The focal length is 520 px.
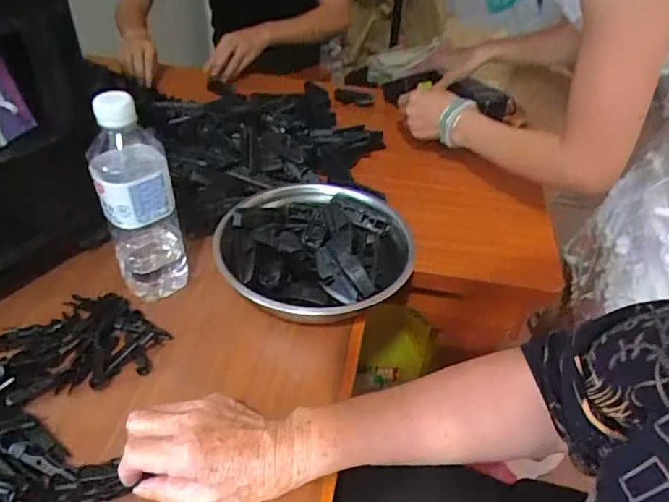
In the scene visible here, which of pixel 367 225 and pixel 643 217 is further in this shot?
pixel 643 217

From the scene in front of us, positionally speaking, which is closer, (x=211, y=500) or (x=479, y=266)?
(x=211, y=500)

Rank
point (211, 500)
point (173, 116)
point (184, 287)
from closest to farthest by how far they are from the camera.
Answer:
point (211, 500) < point (184, 287) < point (173, 116)

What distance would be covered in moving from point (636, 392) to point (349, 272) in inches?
10.42

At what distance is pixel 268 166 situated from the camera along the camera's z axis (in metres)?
0.693

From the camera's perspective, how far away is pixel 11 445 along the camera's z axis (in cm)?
38.8

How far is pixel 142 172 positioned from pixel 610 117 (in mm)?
459

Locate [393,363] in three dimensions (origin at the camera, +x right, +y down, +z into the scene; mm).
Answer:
(105, 199, 928)

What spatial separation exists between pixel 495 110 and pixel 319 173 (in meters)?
0.361

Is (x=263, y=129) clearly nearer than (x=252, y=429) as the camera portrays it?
No

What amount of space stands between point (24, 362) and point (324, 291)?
0.281 metres

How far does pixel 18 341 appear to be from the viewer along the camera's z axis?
0.480m

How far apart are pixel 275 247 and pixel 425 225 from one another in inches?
9.02

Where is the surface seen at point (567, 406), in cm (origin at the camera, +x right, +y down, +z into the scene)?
(15.7, 10.5, 35.7)

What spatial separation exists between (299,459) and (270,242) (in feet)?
0.770

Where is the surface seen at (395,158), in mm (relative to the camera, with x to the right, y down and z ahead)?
(96, -145, 822)

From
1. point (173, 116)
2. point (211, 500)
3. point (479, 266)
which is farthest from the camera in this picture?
point (173, 116)

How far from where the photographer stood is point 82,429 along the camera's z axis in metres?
0.430

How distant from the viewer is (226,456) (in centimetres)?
35.9

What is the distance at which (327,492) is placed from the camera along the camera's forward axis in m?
0.385

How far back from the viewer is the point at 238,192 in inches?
25.93

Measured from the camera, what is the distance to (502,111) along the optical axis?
90.2cm

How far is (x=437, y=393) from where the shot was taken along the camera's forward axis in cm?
39.4
